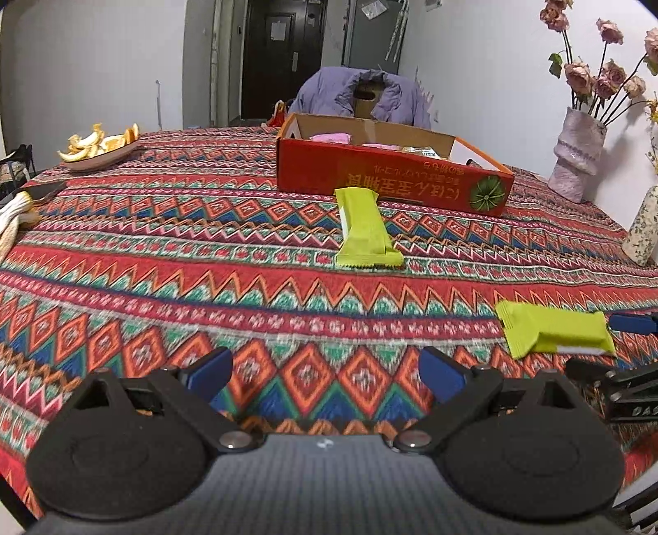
Question: depth from camera for the purple jacket
Measure in inches.
Answer: About 44.9 inches

Question: Where in the image do you see the red cardboard box, and how far from the camera (in inches)?
Answer: 391,181, 14.4 inches

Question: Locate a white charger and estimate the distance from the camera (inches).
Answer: Not in the image

